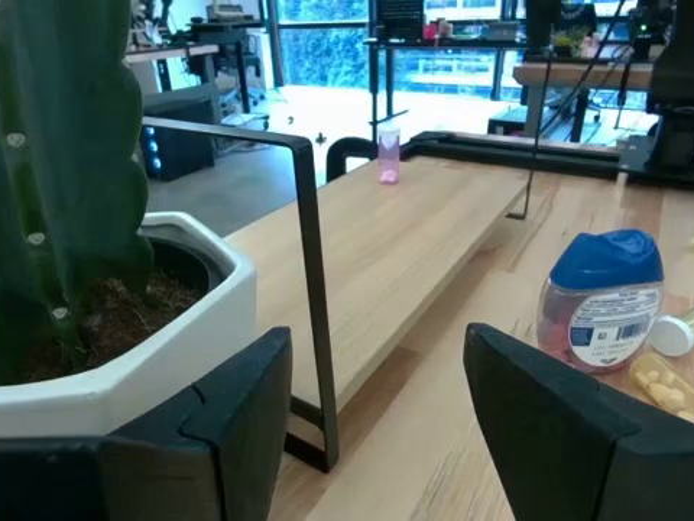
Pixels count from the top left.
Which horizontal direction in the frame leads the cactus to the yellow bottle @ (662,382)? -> right
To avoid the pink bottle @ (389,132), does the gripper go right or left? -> left
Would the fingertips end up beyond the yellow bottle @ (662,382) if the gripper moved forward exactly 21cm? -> Yes
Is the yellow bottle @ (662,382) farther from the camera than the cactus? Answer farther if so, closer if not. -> farther
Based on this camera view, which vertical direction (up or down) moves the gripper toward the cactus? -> up
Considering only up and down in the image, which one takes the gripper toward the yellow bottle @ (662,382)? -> down
